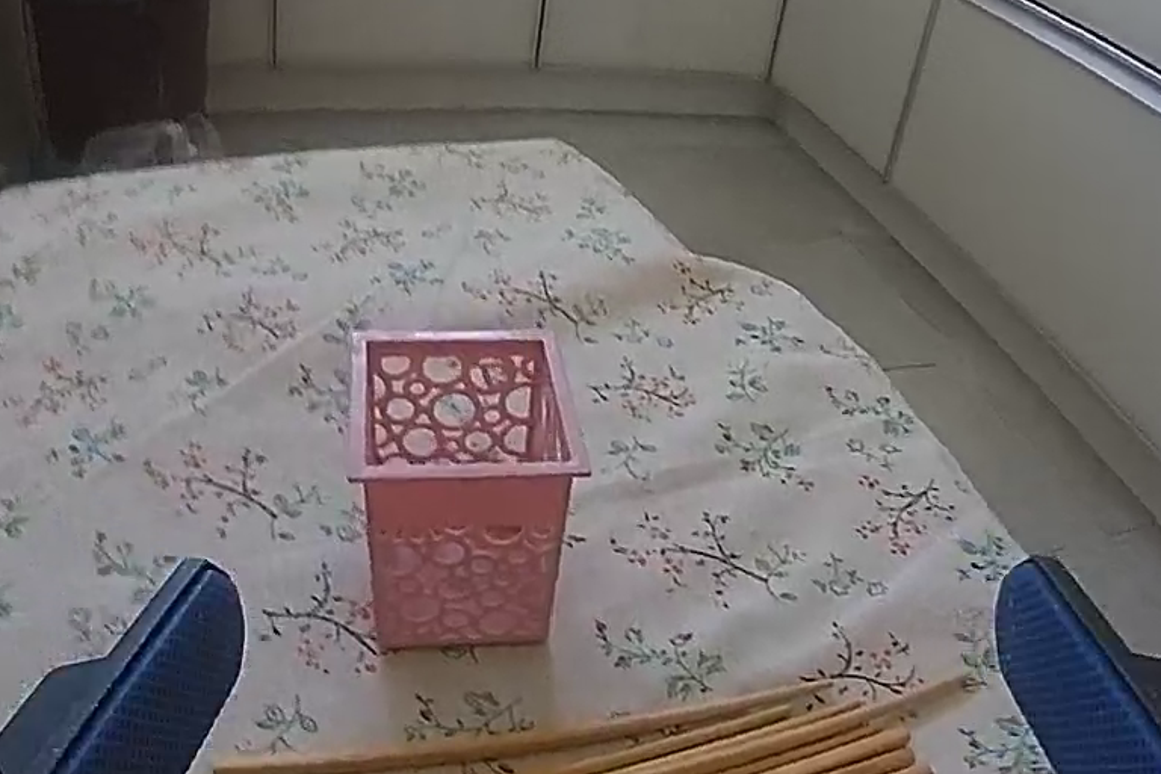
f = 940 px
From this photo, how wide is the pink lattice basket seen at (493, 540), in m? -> 0.07 m
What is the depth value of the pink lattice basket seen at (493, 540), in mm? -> 314 mm
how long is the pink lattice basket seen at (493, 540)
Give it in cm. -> 12 cm
